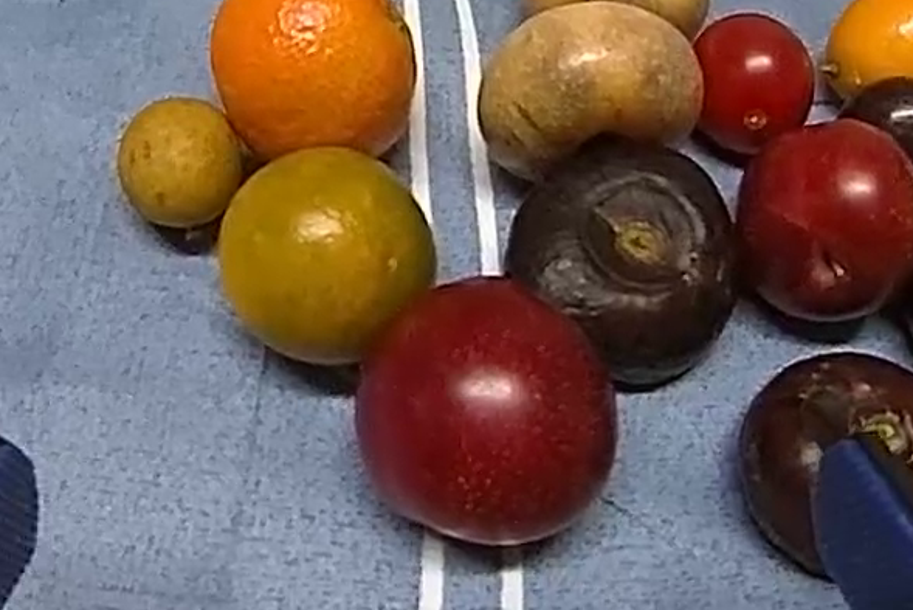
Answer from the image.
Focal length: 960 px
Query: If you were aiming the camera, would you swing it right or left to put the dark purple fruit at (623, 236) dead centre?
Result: right
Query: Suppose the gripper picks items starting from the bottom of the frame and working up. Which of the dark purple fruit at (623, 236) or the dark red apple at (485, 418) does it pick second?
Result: the dark purple fruit
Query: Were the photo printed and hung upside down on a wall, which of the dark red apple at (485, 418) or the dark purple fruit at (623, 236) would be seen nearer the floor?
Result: the dark purple fruit
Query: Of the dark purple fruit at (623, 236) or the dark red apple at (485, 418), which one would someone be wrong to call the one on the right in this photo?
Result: the dark red apple
